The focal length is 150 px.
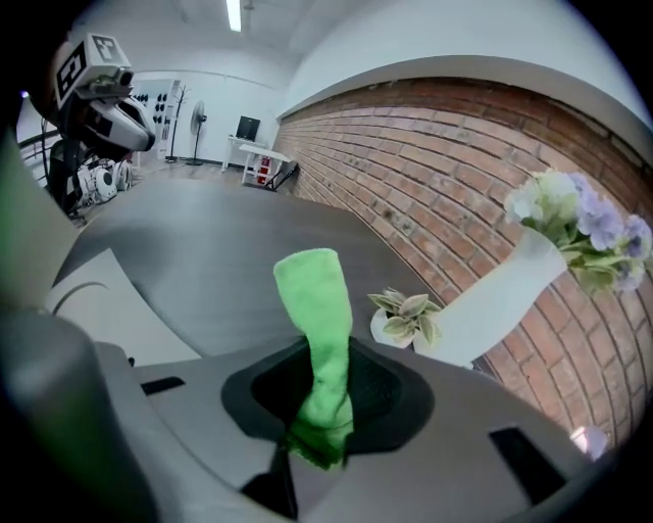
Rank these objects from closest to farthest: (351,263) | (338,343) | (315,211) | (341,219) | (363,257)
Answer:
(338,343)
(351,263)
(363,257)
(315,211)
(341,219)

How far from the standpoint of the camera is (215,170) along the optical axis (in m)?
2.511

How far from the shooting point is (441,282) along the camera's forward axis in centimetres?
37.8

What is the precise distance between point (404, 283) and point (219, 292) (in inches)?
15.03

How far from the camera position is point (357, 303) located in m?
0.245

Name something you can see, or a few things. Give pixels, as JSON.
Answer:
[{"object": "white vase", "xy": [490, 296]}]

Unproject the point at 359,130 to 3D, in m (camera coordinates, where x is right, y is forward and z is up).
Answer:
(0.163, 0.669, 0.708)

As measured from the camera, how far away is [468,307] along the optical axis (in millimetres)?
159

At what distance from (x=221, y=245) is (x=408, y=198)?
546 millimetres

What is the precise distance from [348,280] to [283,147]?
269.3cm

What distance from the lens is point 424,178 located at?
41.7 cm

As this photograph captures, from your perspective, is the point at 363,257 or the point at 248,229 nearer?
the point at 248,229

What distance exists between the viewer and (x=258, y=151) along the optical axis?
4.751ft

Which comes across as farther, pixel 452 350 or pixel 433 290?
pixel 433 290

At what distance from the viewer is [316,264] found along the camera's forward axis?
113mm

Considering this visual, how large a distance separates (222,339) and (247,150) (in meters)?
1.931

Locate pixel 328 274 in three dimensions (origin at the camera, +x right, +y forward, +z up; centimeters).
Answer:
(-0.1, 11.1, -0.9)

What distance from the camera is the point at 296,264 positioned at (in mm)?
115
